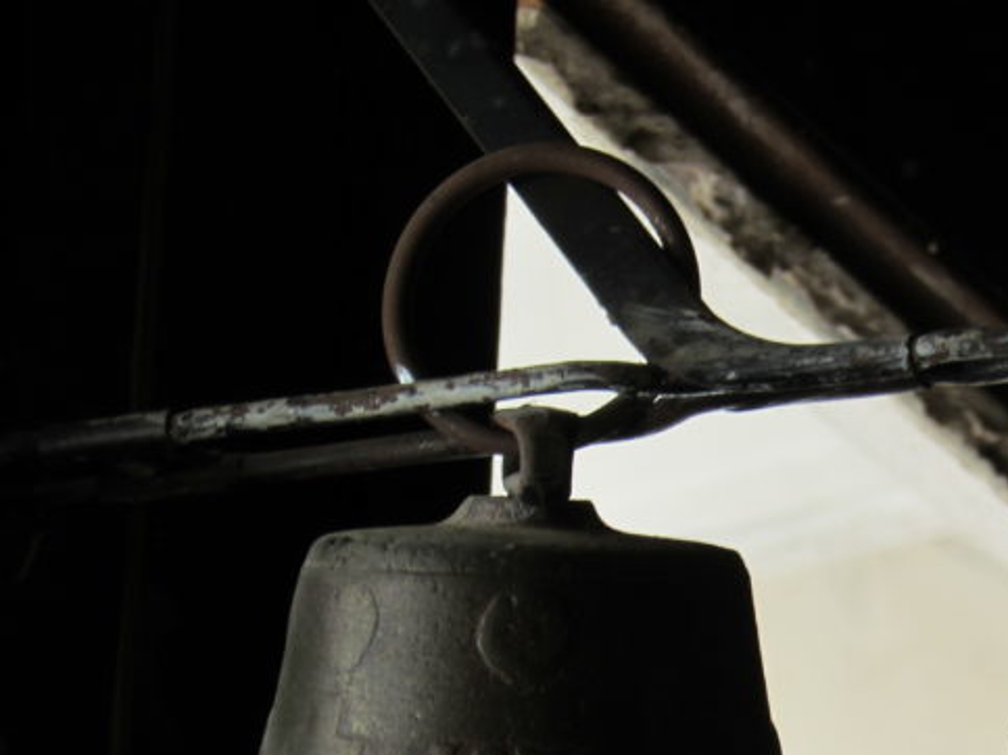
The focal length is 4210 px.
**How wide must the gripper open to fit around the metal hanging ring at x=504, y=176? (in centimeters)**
5.1 centimeters

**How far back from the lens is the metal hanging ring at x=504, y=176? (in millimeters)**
715 millimeters

